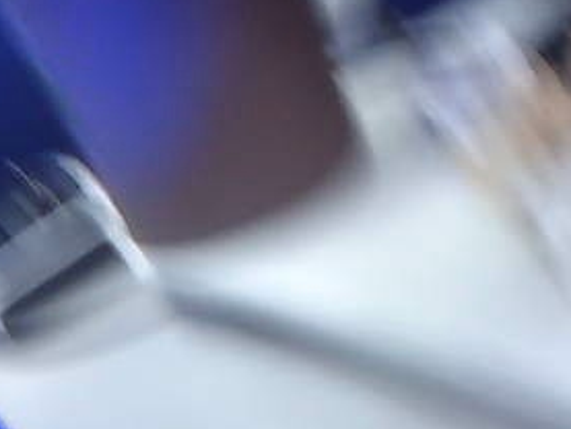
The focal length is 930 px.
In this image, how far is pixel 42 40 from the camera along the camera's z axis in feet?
1.677

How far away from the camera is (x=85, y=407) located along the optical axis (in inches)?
22.85

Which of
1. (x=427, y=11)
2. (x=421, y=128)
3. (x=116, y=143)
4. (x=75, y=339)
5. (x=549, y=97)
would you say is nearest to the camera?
(x=549, y=97)

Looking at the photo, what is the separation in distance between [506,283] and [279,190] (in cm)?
17.2

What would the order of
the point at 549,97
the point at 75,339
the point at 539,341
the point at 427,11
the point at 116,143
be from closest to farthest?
the point at 539,341, the point at 549,97, the point at 116,143, the point at 75,339, the point at 427,11

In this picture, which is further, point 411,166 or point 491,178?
point 411,166

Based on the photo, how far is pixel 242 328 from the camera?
58.4 cm

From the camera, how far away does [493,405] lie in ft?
1.326

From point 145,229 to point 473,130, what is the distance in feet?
0.666

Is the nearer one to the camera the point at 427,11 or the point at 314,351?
the point at 314,351

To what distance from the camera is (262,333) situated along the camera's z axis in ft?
1.864

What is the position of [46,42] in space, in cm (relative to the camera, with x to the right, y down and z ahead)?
(-13.1, -9.4, 50.9)

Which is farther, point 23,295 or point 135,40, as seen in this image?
point 23,295

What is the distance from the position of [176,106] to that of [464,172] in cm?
16.6

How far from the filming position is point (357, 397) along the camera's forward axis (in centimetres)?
47.6

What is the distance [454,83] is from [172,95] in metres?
0.162

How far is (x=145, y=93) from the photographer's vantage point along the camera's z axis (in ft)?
1.684

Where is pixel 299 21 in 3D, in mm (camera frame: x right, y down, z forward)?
(8, -111, 533)

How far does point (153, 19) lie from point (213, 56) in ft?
0.126

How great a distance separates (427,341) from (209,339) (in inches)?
8.42

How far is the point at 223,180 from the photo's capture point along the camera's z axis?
537mm

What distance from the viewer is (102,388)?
59.2 centimetres

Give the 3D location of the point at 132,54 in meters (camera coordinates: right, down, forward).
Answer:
(-0.083, -0.086, 0.502)
